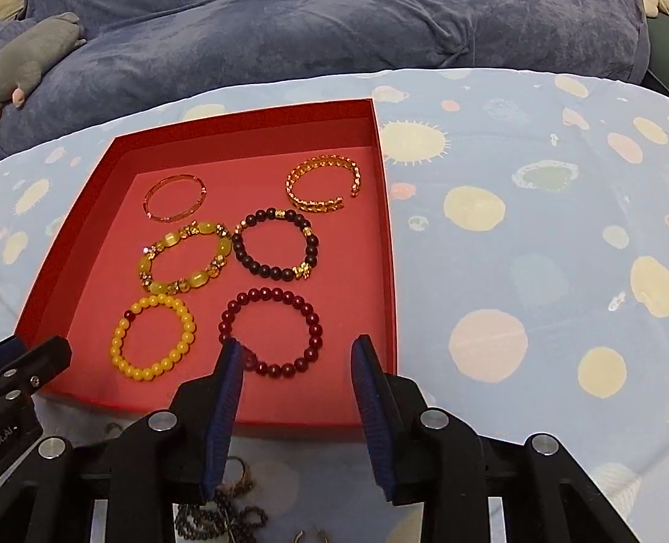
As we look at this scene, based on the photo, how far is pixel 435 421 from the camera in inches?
3.12

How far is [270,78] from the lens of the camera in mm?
755

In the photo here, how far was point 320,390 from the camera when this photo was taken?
7.89 inches

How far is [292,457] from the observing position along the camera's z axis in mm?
181

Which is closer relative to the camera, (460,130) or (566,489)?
(566,489)

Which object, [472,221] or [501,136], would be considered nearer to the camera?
[472,221]

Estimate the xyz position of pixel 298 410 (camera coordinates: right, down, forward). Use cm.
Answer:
(-1.8, 7.5, 19.4)

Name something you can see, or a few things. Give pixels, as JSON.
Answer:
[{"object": "dark bead string", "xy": [228, 523]}]

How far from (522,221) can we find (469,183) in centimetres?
5.3

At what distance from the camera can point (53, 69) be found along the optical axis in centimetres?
80.0

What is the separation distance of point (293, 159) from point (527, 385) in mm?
249

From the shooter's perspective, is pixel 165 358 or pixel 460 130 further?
pixel 460 130

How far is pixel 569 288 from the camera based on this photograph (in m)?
0.22

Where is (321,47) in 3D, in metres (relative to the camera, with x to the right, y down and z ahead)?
(-0.018, -0.484, 0.715)

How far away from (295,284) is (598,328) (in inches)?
7.95

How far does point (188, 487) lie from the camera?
0.06 m

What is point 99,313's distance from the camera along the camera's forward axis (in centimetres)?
24.3

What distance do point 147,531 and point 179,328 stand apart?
0.647 feet
